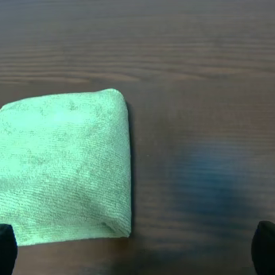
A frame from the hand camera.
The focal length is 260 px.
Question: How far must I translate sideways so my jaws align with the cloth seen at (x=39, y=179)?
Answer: 6.6 centimetres to the left.

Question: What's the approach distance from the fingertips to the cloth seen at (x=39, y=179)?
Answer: 8.7 centimetres.

